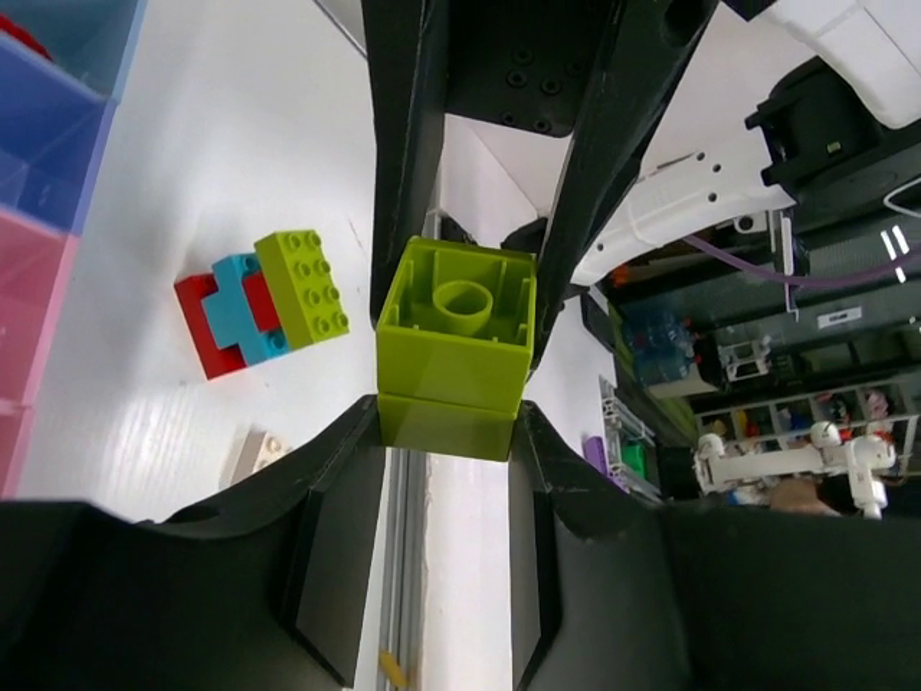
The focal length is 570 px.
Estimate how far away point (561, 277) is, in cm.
13.1
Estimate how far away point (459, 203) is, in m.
0.701
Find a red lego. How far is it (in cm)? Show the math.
Location: (253, 284)
Opposite edges: (251, 276), (270, 330)
Size in pixels = sqrt((270 - 251)**2 + (330 - 276)**2) = 57 px
Actual size ~ 3.2 cm
Depth = focal length * actual size / size in pixels = 570 * 3.2 / 57 = 32.0 cm
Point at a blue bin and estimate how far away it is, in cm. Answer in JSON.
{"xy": [55, 121], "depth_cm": 26.5}
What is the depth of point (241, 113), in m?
0.431
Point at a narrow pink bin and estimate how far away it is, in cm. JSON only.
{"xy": [36, 255], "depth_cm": 23.5}
